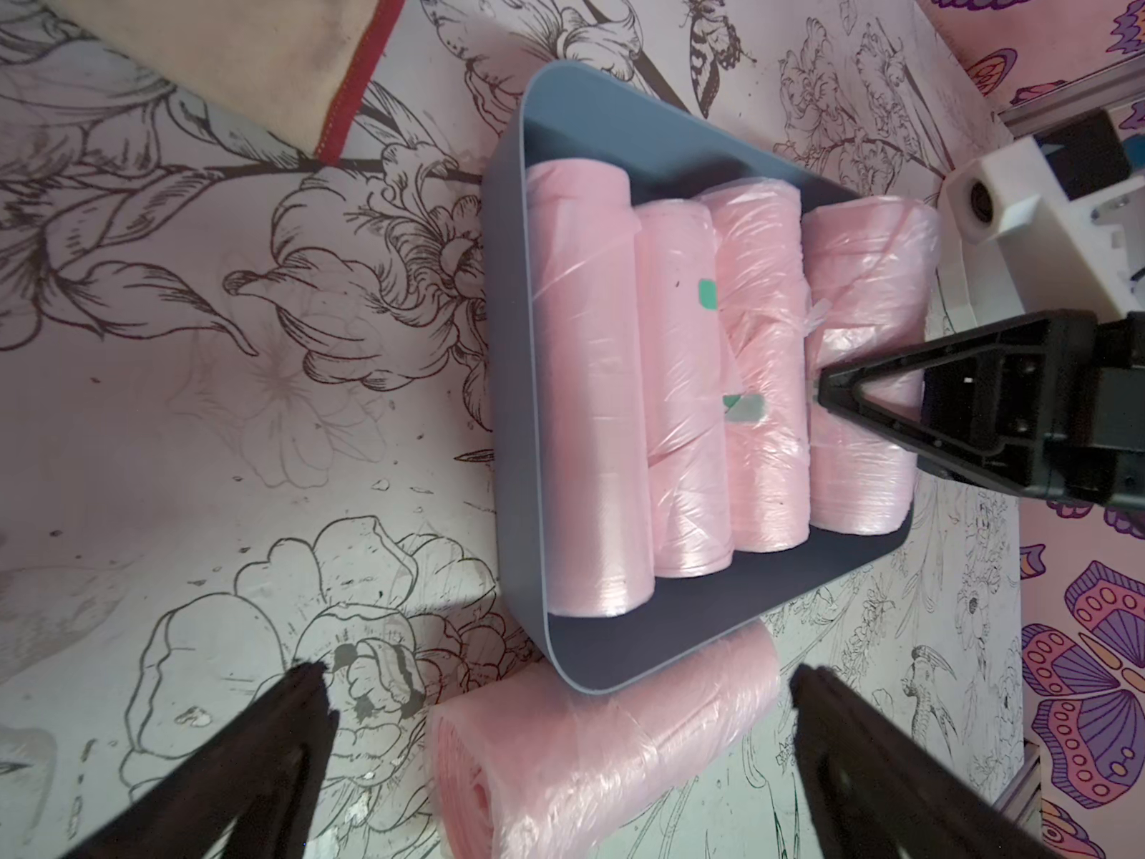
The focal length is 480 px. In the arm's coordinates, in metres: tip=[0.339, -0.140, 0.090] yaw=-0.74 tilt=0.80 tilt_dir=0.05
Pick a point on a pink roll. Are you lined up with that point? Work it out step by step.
Pink roll: at (552, 762)
Where the gripper would land if lowered straight down: (425, 599)
Gap right in the picture: about 0.021 m
Gap up in the picture: about -0.036 m
Picture right, in the arm's axes = (cos(yaw), sin(yaw)) = (cos(-0.74), sin(-0.74)) = (0.738, -0.674)
Picture up, in the arm's axes = (-sin(yaw), cos(yaw)) = (0.674, 0.738)
Move = gap right * picture right + gap up * picture up = 0.021 * (0.738, -0.674) + (-0.036) * (0.674, 0.738) = (-0.009, -0.041) m
Target = tip + move = (0.339, -0.140) + (-0.009, -0.041) = (0.330, -0.181) m
Length of the move = sqrt((-0.009)^2 + (-0.041)^2) = 0.042 m
Lined up (within 0.02 m)? 0.042 >= 0.02, so no
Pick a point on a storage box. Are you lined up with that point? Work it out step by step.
Storage box: at (580, 117)
Where the gripper would land if lowered straight down: (425, 599)
Gap right in the picture: about 0.040 m
Gap up in the picture: about 0.153 m
Picture right, in the arm's axes = (cos(yaw), sin(yaw)) = (cos(-0.74), sin(-0.74)) = (0.738, -0.674)
Picture up, in the arm's axes = (-sin(yaw), cos(yaw)) = (0.674, 0.738)
Move = gap right * picture right + gap up * picture up = 0.040 * (0.738, -0.674) + 0.153 * (0.674, 0.738) = (0.133, 0.086) m
Target = tip + move = (0.339, -0.140) + (0.133, 0.086) = (0.472, -0.054) m
Length of the move = sqrt(0.133^2 + 0.086^2) = 0.158 m
Lined up (within 0.02 m)? 0.158 >= 0.02, so no
